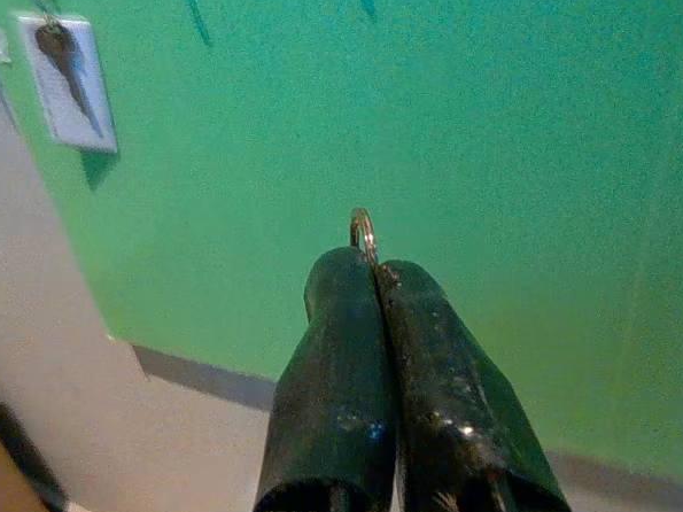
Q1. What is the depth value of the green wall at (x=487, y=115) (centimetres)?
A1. 20.0 centimeters.

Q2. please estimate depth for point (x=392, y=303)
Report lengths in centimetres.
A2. 7.7 centimeters.

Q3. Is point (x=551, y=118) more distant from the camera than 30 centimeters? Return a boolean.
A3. False

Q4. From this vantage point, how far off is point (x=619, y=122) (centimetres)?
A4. 18.1 centimeters.

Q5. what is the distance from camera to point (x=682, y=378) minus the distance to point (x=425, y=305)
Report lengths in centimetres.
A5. 14.8 centimeters.

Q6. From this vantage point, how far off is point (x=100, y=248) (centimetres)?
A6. 36.0 centimeters.

